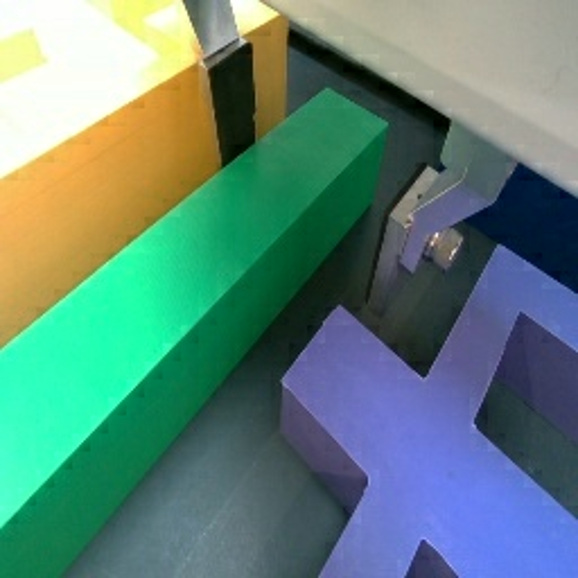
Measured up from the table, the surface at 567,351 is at 1.1 in.
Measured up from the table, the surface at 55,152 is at 2.0 in.
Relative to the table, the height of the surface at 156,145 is 1.4 in.
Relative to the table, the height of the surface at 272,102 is 0.7 in.
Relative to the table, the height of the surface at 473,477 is 1.2 in.
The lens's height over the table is 5.0 in.
